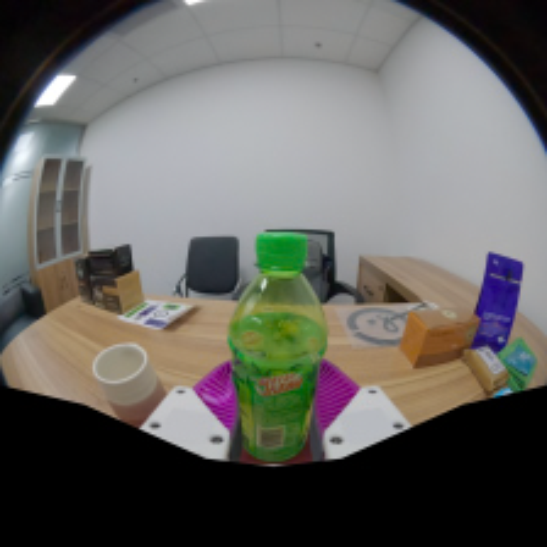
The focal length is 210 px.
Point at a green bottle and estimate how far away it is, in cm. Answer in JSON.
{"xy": [279, 350], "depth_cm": 9.1}
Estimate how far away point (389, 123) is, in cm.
128.7
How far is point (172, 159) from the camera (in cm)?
146.8
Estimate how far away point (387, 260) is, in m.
1.107
